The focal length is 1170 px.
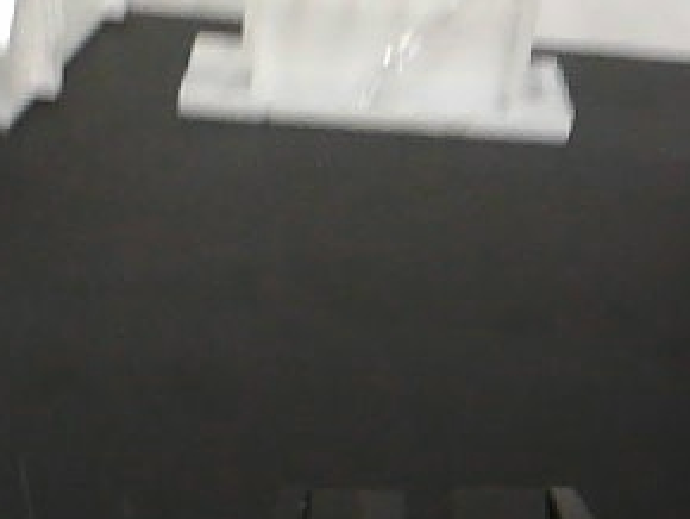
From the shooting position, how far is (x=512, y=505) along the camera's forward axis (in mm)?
112

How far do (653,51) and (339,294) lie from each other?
1.249 ft

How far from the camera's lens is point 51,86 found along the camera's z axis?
2.166ft

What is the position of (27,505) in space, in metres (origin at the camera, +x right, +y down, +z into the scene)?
(-0.102, 0.080, 0.391)

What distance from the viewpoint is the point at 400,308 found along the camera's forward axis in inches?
19.73

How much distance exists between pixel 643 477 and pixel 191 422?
163 millimetres

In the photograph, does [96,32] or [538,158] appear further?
[96,32]

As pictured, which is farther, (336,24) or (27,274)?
(336,24)

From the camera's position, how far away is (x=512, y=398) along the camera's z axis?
44.9 centimetres

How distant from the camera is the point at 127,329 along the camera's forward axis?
0.48 meters

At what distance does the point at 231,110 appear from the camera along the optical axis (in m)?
0.66

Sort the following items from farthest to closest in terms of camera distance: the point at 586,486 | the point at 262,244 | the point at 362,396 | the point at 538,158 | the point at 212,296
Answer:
the point at 538,158 → the point at 262,244 → the point at 212,296 → the point at 362,396 → the point at 586,486

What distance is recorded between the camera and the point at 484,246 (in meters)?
0.55

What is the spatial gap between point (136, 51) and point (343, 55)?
0.481 ft

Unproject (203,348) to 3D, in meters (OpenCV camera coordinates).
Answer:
(-0.056, 0.035, 0.470)

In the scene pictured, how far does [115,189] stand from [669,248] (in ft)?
0.88

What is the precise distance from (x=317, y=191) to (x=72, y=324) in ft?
0.51

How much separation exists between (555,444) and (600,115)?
310 mm

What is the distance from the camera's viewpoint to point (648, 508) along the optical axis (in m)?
0.40

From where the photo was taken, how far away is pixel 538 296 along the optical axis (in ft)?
1.68

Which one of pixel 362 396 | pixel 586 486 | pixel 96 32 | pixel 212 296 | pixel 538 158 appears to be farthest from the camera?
pixel 96 32

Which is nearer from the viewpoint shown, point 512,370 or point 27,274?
point 512,370

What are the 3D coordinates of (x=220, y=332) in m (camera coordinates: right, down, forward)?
(-0.050, 0.029, 0.480)
